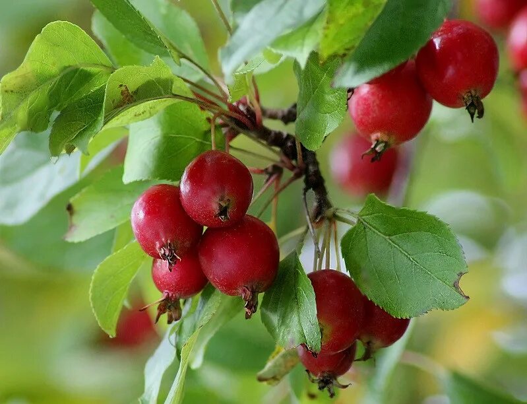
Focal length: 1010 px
range to the cluster of red crabapples at (x=210, y=249) (cm): 29.7
range to the red fruit at (x=241, y=259) (cm): 29.2
range to the spot at (x=392, y=133) (cm): 30.9
range to the green leaf at (x=404, y=259) (cm): 30.1
